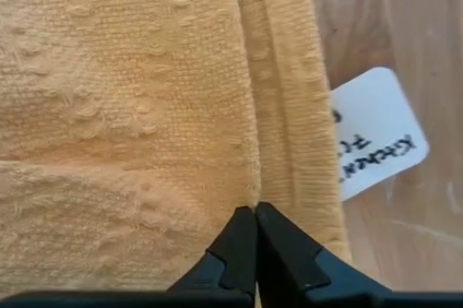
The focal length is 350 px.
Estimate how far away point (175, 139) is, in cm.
10.6
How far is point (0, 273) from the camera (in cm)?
10.9
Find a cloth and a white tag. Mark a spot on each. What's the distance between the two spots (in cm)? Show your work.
Cloth: pixel (217, 172), depth: about 10.6 cm
White tag: pixel (376, 144), depth: about 11.5 cm
Gap in the image plane: about 5.2 cm
Depth gap = 11.5 - 10.6 = 0.9 cm
Total distance = sqrt(gap in the image plane^2 + depth gap^2) = sqrt(5.2^2 + 0.9^2) = 5.3 cm
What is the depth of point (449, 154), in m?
0.114
